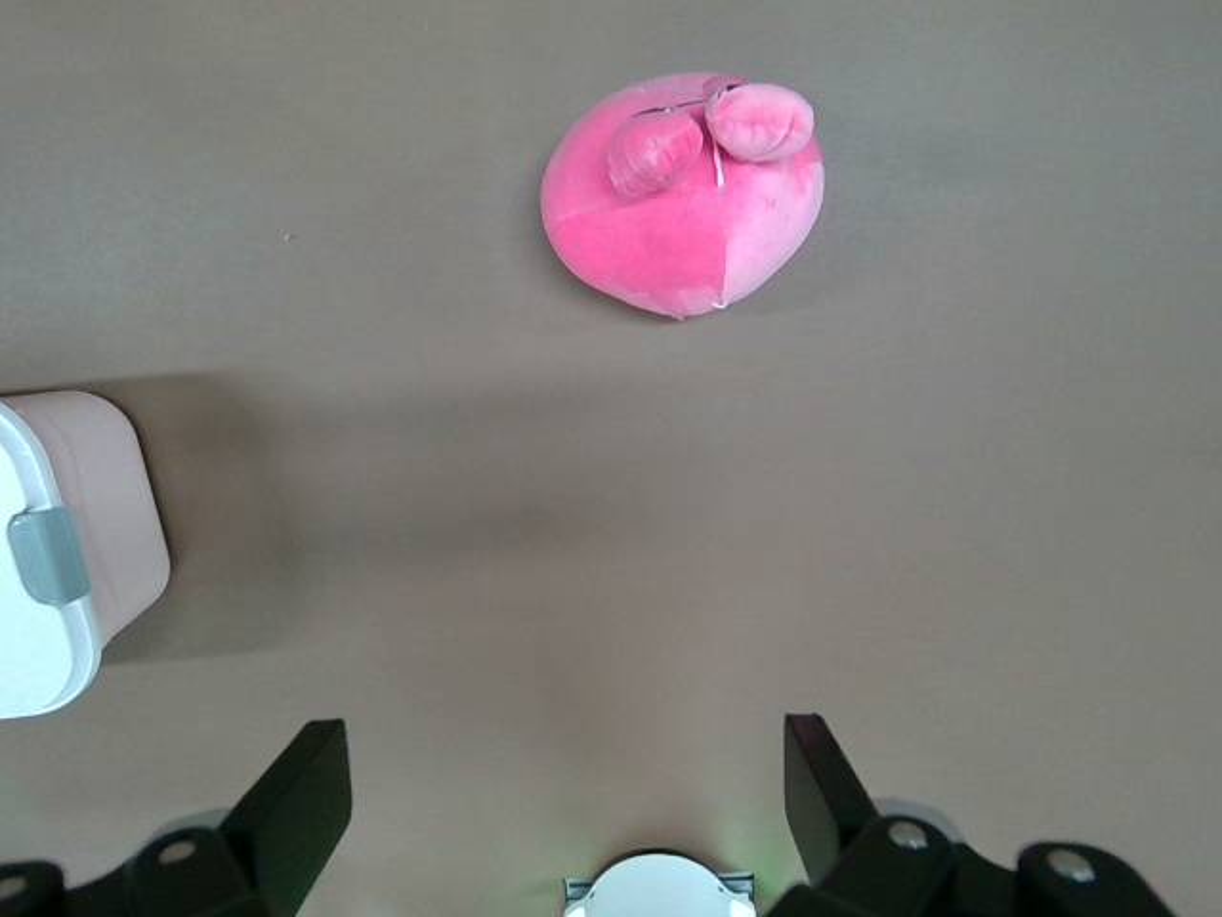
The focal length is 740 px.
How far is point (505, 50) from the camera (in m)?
0.537
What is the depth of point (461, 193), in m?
0.564
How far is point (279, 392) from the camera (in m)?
0.610
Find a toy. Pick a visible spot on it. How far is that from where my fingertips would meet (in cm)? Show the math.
Where the fingertips would meet: pixel (567, 730), depth ≈ 16.4 cm
Toy: pixel (680, 195), depth ≈ 42.0 cm
Ahead = object depth − fingertip depth = 42.0 − 16.4 = 25.6 cm
Right of the fingertips ≈ 4.8 cm
Down from the fingertips ≈ -21.1 cm
Straight-line distance = √(ahead² + right² + down²) = √(25.6² + 4.8² + (-21.1)²) = 33.5 cm
